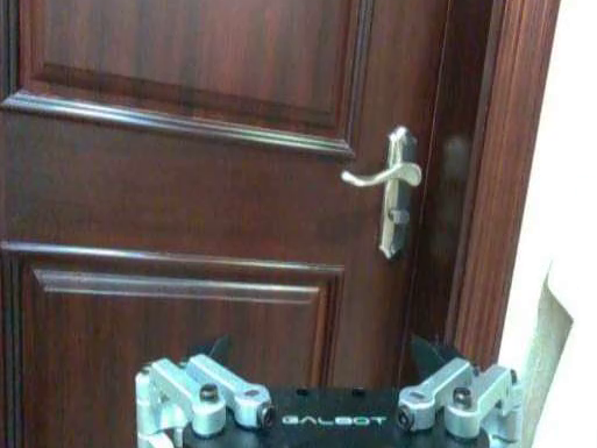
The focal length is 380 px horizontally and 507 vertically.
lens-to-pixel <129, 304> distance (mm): 523
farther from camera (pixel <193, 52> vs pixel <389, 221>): pixel <389, 221>
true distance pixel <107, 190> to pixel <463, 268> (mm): 476
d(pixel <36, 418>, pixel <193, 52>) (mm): 433
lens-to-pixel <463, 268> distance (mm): 504
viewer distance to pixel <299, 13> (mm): 508
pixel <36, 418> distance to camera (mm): 526
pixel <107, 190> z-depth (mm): 493
